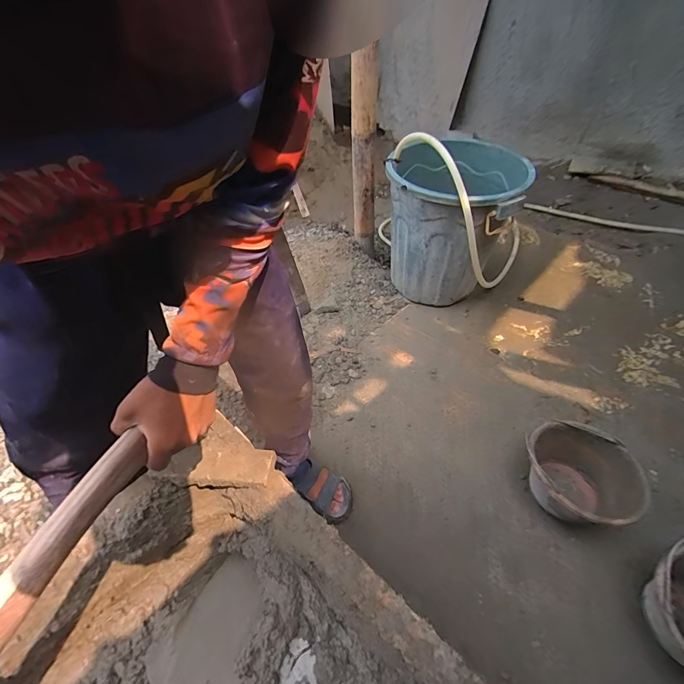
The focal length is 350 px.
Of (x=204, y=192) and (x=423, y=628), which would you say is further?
(x=423, y=628)

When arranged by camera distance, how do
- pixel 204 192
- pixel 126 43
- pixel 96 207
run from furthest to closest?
1. pixel 204 192
2. pixel 96 207
3. pixel 126 43

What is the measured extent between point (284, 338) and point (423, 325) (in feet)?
2.953

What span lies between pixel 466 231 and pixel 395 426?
0.659m

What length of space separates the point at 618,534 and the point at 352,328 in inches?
38.19

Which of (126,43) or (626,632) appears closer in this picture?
(126,43)

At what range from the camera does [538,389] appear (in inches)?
45.77

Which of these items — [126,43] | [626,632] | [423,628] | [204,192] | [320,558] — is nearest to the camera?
[126,43]

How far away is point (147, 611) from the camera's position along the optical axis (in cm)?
65.2

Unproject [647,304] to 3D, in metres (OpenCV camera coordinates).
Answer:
(1.243, -0.150, 1.432)

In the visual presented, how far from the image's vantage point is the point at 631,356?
1.269 m

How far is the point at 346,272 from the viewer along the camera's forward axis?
1.518 meters

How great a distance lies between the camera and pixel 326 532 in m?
0.579

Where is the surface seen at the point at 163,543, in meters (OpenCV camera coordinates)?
(-0.340, 0.384, 0.641)

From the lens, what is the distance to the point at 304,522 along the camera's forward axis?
591 mm

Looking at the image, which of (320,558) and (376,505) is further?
(376,505)

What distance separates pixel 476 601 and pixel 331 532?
49.9 centimetres

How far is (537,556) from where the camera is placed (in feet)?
2.812

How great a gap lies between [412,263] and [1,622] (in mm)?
1292

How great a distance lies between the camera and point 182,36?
16.9cm

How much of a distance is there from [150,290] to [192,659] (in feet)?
2.142

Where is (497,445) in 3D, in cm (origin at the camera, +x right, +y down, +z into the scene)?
(47.0, 31.3, 104.9)

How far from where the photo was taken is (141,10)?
6.01 inches
